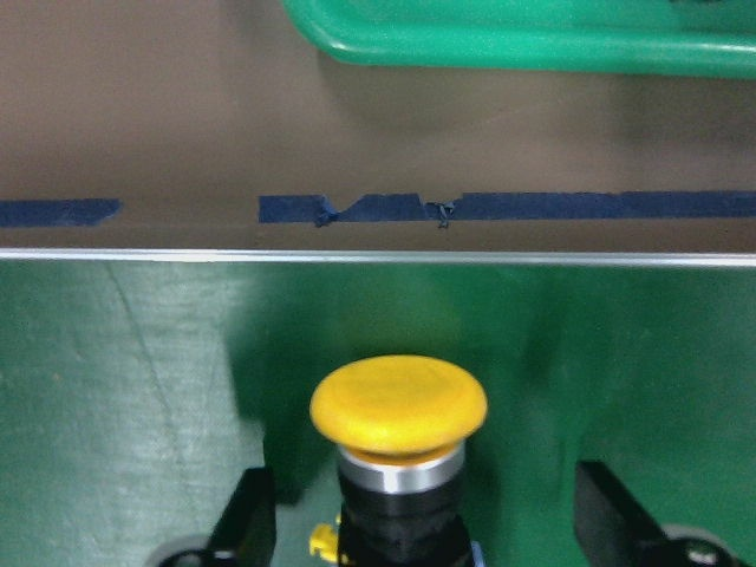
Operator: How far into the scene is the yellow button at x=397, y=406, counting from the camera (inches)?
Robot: 4.5 inches
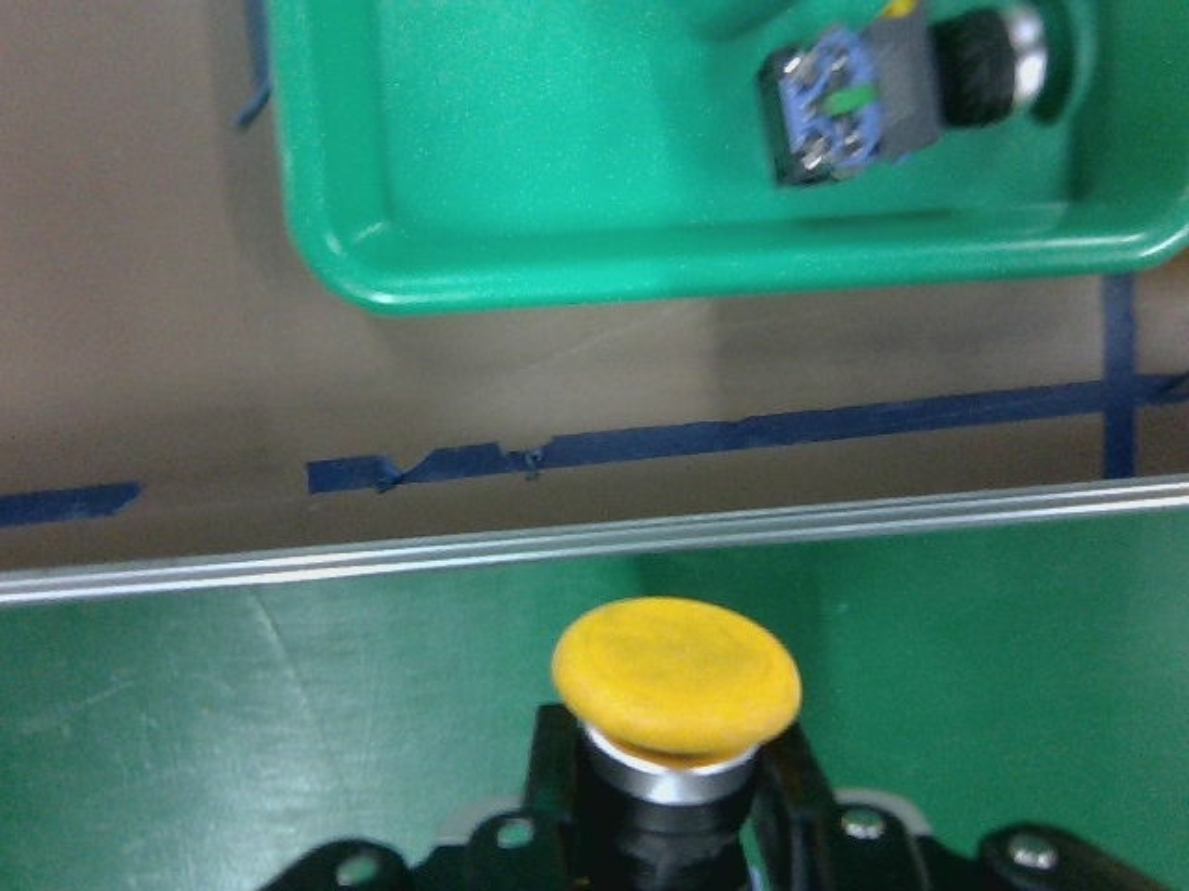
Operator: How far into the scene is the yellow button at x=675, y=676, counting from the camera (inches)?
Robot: 5.7 inches
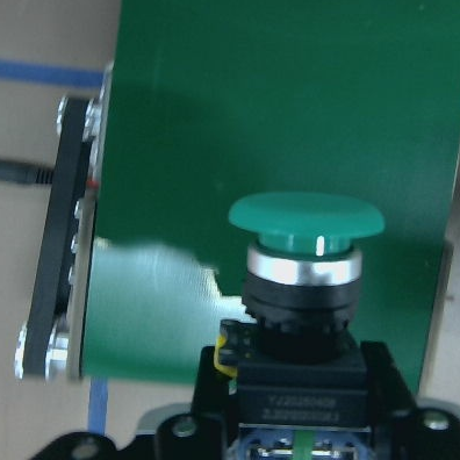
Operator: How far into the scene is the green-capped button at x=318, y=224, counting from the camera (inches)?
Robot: 5.5 inches
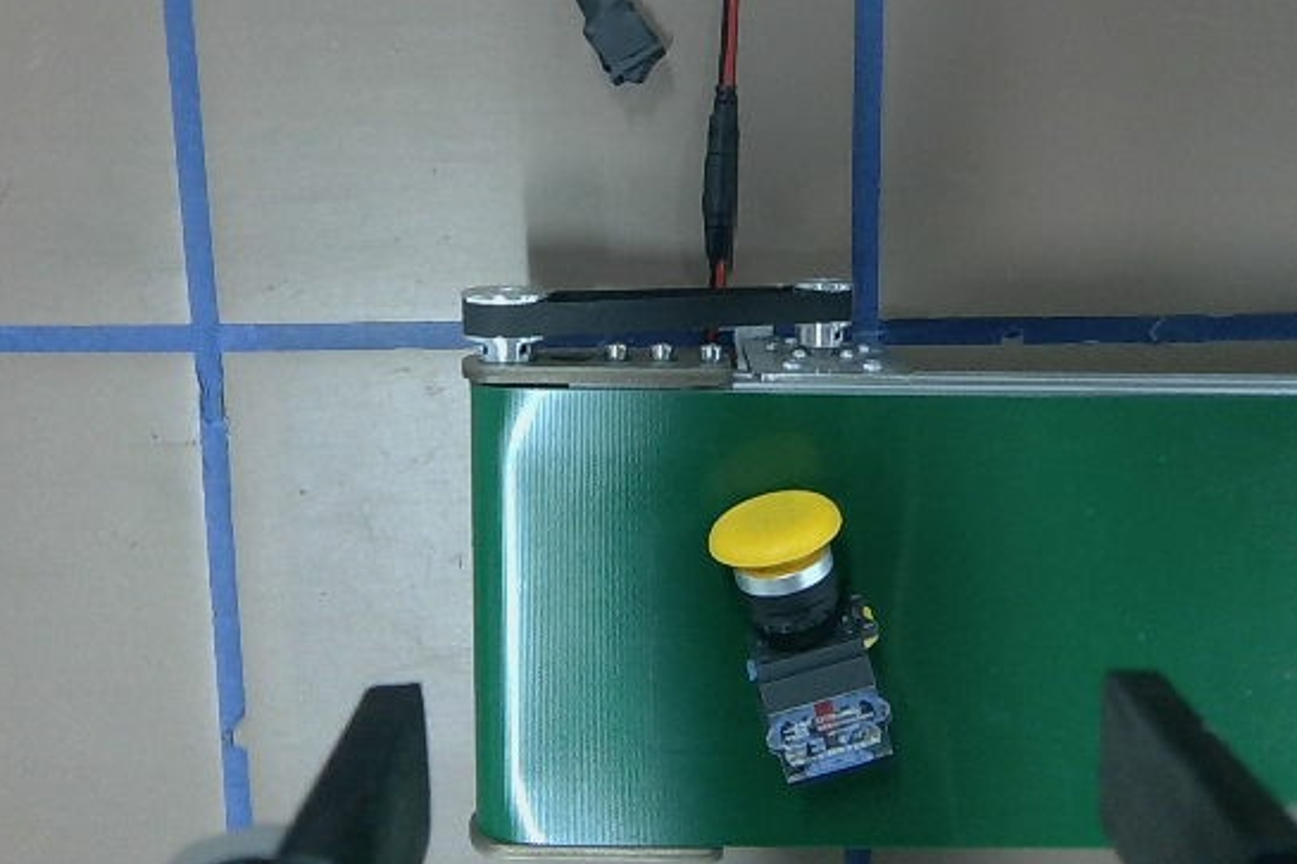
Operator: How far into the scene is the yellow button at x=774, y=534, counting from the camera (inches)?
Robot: 12.8 inches
